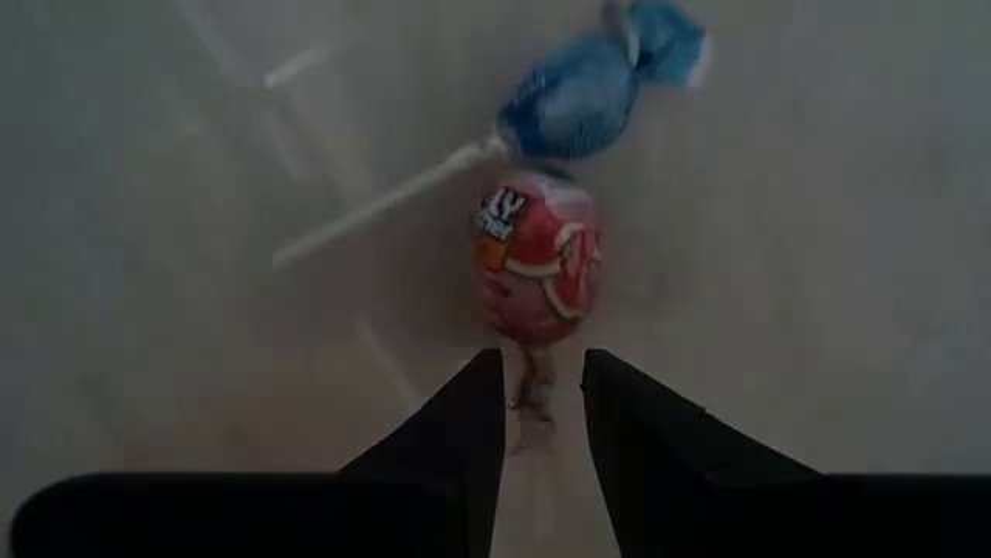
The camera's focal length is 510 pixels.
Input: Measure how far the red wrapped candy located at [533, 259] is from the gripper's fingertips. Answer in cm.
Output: Distance from the claw tips to the red wrapped candy located at [533, 259] is estimated at 2.9 centimetres.
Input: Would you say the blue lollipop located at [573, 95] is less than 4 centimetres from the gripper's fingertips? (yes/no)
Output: No
